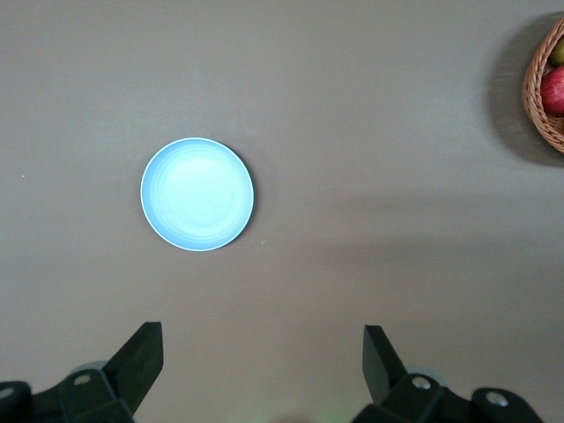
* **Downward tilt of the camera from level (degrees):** 82
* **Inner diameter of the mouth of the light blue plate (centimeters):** 18.6
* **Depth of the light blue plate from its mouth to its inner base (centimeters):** 1.6
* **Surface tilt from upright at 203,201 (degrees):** 89
